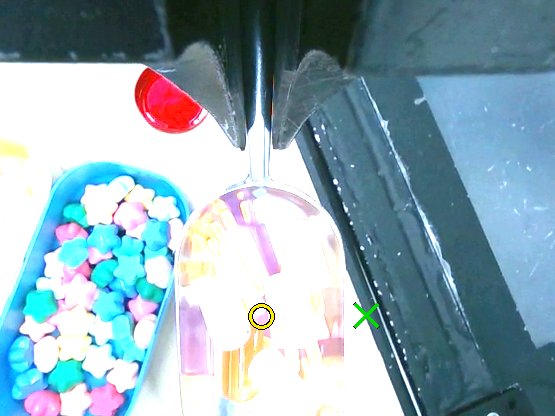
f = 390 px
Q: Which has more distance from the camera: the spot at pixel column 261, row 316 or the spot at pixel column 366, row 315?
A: The spot at pixel column 366, row 315
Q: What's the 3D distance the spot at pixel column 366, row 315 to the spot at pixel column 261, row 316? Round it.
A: 0.22 metres
